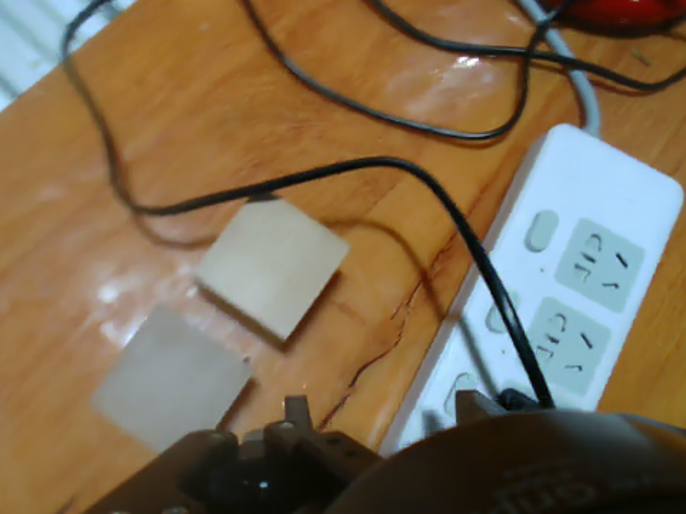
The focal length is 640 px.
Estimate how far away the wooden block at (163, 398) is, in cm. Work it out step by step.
Actual span ≈ 4.7 cm
Opposite edges: (137, 438), (205, 336)
Span in pixels = sqrt((205 - 137)^2 + (438 - 336)^2) = 123 px
Distance = focal length * actual span / span in pixels = 640 * 4.7 / 123 = 24.5 cm
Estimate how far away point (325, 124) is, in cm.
33.6
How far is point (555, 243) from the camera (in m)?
0.298
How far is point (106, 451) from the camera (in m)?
0.297
